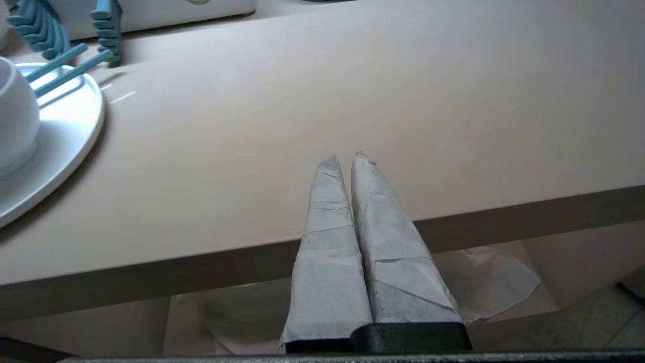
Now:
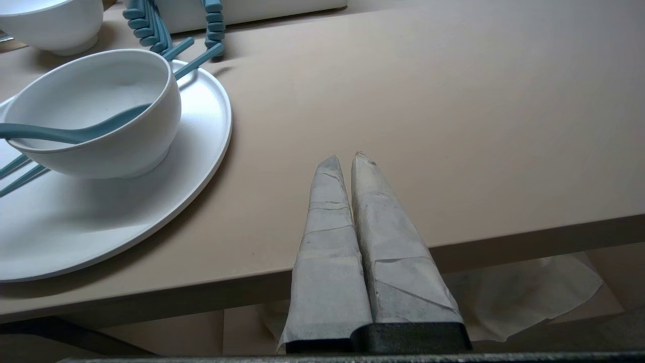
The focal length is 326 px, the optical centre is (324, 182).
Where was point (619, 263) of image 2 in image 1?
[553, 262]
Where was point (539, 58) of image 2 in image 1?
[414, 60]
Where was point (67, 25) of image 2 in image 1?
out of view
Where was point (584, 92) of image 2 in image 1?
[445, 92]
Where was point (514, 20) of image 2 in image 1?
[403, 23]
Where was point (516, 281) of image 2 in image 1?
[455, 281]
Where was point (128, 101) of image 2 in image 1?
out of view
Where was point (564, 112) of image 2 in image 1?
[418, 112]
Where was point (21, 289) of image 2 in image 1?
out of view
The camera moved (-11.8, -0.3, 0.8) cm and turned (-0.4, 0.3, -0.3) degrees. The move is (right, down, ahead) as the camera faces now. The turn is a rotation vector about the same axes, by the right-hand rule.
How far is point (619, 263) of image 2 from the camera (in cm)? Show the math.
Match in image 1: (553, 262)
Lens distortion: small
Corrected for the turn = (553, 262) rotated by (0.4, -0.3, 0.3) degrees = (550, 260)
Parallax in x = 550 - 619 = -69 px
Pixels from centre = 550 - 324 = 226 px
Depth = (focal length · move right - pixels from centre · move ahead) / parallax = (326 · (-11.8) - 226 · 0.8) / (-69) = (-3846.8 - 180.8) / (-69) = -4027.6 / (-69) = 58.4 cm
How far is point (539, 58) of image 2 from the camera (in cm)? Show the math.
Match in image 1: (414, 60)
Lens distortion: small
Corrected for the turn = (414, 60) rotated by (0.4, -0.3, 0.3) degrees = (413, 58)
Parallax in x = 413 - 539 = -126 px
Pixels from centre = 413 - 324 = 89 px
Depth = (focal length · move right - pixels from centre · move ahead) / parallax = (326 · (-11.8) - 89 · 0.8) / (-126) = (-3846.8 - 71.2) / (-126) = -3918 / (-126) = 31.1 cm
